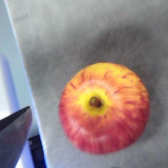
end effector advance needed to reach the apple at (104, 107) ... 2 centimetres
